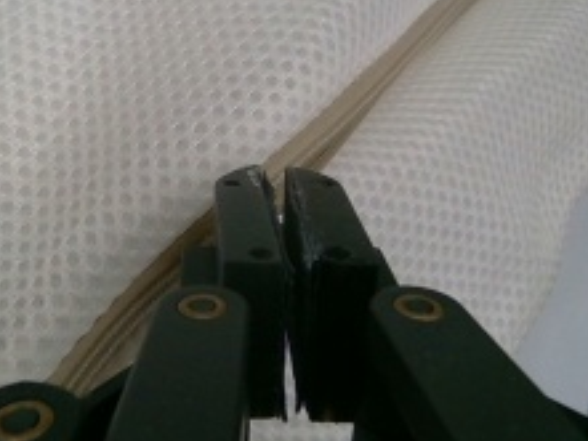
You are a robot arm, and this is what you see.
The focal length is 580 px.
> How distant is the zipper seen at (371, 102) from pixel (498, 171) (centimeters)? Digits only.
4.2
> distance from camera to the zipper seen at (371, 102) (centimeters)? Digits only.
17.3
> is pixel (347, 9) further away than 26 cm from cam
No
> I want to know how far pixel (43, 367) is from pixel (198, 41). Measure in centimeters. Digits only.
8.3
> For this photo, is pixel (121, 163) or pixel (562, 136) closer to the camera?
pixel (121, 163)
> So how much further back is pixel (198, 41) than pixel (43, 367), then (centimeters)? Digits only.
4.1
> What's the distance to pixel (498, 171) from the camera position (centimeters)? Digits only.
17.7
